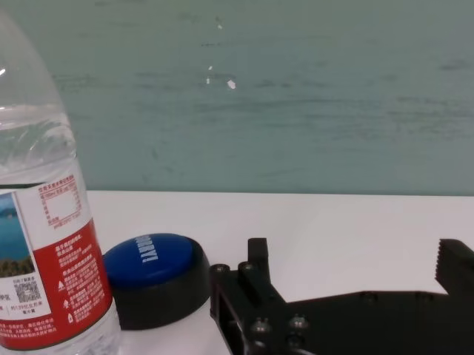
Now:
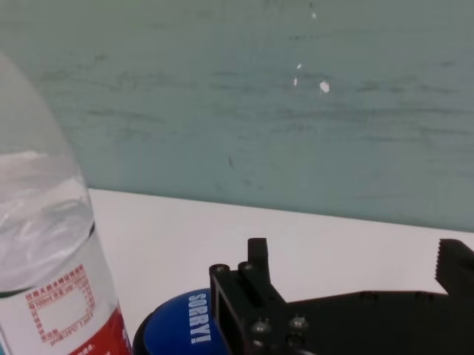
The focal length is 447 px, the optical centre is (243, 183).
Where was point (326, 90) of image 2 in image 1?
[233, 87]
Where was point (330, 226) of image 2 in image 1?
[241, 199]
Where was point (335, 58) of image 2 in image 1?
[239, 61]
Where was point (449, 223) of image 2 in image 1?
[331, 189]
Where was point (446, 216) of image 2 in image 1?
[328, 183]
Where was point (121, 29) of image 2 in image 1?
[49, 36]
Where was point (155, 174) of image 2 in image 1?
[80, 170]
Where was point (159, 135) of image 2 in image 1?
[85, 133]
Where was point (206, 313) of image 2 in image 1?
[152, 244]
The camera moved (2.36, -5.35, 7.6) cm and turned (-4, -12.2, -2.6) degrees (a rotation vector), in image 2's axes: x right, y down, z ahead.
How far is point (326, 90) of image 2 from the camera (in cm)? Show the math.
In image 1: (233, 87)
Lens distortion: small
Corrected for the turn = (233, 87) rotated by (4, 12.2, 2.6) degrees = (335, 53)
Shift in y = 53 - 90 = -37 px
Pixels from centre = 53 - 183 = -130 px
Depth = (focal length · move down - pixels from centre · move ahead) / shift = (447 · (-5.35) - (-130) · 7.6) / (-37) = (-2391.45 - (-988)) / (-37) = -1403.45 / (-37) = 37.9 cm
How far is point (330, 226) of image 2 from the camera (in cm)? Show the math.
In image 1: (241, 199)
Lens distortion: small
Corrected for the turn = (241, 199) rotated by (4, 12.2, 2.6) degrees = (338, 170)
Shift in y = 170 - 226 = -56 px
Pixels from centre = 170 - 183 = -13 px
Depth = (focal length · move down - pixels from centre · move ahead) / shift = (447 · (-5.35) - (-13) · 7.6) / (-56) = (-2391.45 - (-98.8)) / (-56) = -2292.65 / (-56) = 40.9 cm
